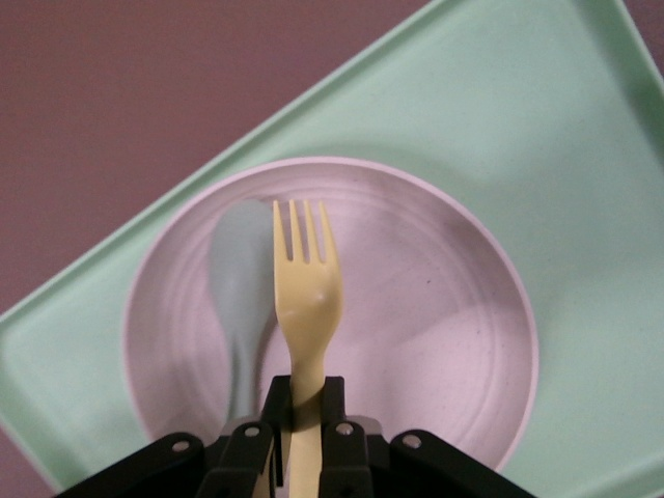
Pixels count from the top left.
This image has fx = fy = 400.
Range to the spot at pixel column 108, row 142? 20.6 cm.
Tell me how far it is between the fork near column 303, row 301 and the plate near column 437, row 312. 8.5 cm.
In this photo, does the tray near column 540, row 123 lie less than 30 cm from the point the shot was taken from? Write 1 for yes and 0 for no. 1
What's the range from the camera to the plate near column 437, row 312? 20.4 cm.
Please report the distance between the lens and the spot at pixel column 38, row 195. 21.4 cm.
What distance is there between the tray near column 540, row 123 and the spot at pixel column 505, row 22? 4.8 cm.
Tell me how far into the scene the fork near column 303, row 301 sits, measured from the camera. 14.9 cm.
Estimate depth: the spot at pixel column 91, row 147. 20.7 cm.
